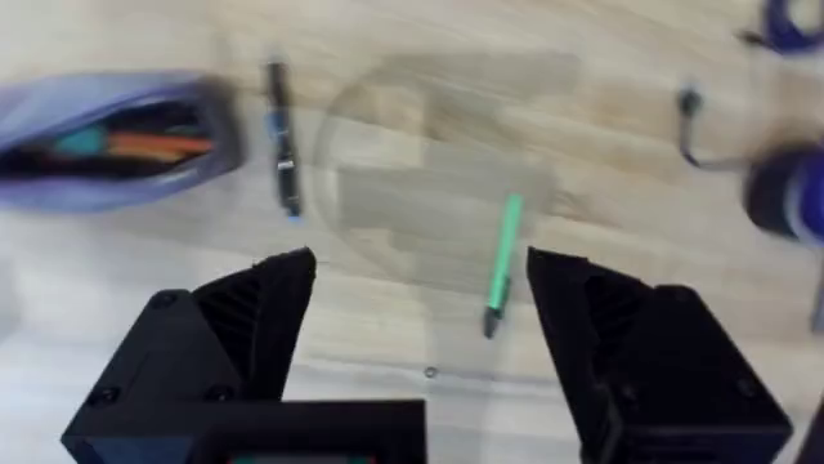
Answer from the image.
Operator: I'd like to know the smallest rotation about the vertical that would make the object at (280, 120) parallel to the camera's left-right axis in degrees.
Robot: 87 deg
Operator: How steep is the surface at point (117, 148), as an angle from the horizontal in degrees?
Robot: 8 deg
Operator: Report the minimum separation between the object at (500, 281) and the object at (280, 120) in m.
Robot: 0.182 m
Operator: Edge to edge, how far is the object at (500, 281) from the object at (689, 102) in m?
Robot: 0.156 m
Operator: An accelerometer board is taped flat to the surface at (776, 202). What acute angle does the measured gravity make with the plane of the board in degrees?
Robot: 1 deg
